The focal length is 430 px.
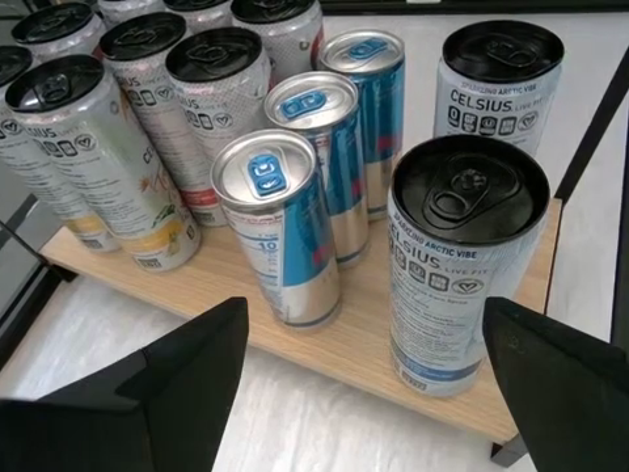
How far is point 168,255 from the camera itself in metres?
0.325

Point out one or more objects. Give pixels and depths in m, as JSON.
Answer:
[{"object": "shelf", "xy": [333, 344], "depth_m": 0.285}]

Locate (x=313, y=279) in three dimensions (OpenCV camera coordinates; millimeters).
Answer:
(0, 25, 243)

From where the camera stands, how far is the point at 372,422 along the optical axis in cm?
29.1

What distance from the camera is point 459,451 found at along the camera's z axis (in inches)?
10.75

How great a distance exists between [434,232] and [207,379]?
0.092 metres

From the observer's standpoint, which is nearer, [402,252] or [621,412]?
[621,412]

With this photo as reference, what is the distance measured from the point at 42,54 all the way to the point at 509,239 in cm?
29.7

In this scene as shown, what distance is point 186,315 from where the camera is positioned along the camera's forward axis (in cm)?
31.8

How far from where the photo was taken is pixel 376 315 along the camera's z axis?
0.294m

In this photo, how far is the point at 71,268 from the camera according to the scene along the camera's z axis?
1.200ft

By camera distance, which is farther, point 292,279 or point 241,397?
point 241,397

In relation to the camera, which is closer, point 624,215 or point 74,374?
point 624,215

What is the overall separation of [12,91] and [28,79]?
0.012 metres

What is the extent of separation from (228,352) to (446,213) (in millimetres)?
91

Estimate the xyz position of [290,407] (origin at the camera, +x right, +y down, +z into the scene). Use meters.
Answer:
(-0.018, 0.124, 0.306)

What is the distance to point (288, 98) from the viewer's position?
23.5 centimetres

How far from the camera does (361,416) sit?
0.296 metres
